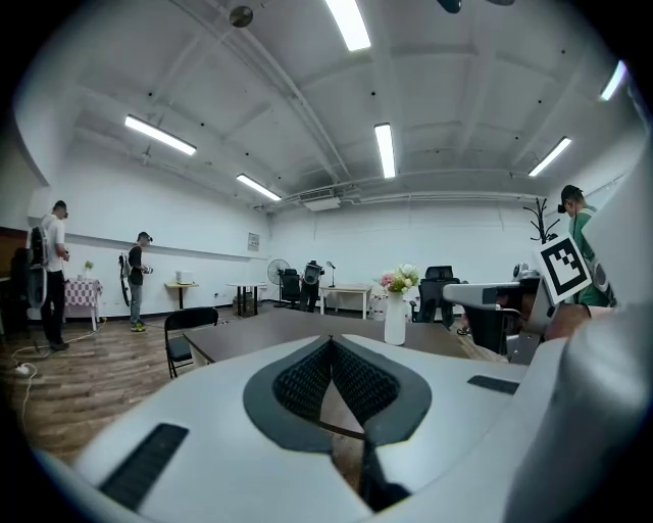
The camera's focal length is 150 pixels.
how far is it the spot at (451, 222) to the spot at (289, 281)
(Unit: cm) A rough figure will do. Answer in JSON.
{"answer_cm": 398}
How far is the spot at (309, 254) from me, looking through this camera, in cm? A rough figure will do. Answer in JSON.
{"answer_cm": 417}
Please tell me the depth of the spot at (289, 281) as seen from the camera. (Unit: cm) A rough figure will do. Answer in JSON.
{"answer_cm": 362}
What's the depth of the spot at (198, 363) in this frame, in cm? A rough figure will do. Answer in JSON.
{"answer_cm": 51}
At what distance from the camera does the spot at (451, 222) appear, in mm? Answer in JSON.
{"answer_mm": 2838}
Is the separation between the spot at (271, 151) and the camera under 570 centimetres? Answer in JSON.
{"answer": true}
